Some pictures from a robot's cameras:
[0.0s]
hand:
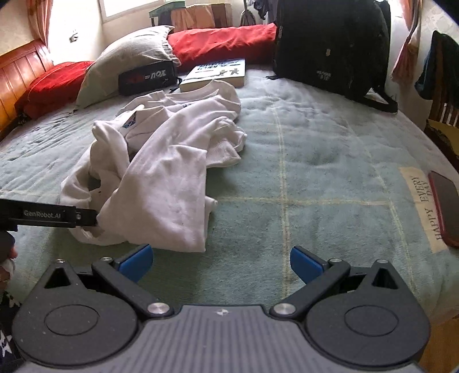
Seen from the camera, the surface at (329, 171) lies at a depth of 0.270 m.
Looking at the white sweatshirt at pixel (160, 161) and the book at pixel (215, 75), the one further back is the book.
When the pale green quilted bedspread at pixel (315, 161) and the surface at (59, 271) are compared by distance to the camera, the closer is the surface at (59, 271).
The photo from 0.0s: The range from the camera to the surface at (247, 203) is 0.242 m.
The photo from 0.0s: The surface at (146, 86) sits 0.602 m from the camera.
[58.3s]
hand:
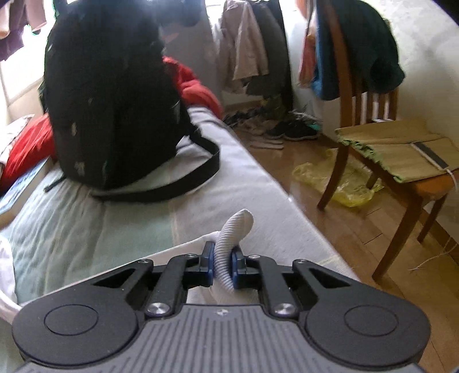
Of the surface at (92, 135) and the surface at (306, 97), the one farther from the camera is the surface at (306, 97).
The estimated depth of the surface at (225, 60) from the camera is 1.406 m.
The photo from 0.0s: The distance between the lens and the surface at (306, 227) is 0.216 m.
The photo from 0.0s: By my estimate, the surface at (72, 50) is 1.348 m from the camera.
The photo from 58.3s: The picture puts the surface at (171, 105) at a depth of 0.327 m.
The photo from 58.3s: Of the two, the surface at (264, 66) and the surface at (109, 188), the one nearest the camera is the surface at (109, 188).
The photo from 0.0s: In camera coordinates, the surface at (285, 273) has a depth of 0.188 m.
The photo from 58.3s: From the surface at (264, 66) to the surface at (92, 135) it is 1.369 m.
